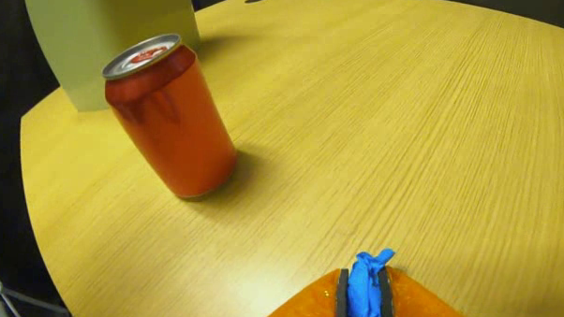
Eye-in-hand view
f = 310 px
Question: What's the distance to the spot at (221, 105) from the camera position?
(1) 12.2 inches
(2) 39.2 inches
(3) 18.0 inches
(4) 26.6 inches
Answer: 1

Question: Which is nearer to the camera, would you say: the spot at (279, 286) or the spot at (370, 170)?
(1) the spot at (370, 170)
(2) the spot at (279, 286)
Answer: 2

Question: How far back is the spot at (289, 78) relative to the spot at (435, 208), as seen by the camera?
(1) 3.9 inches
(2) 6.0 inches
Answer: 2

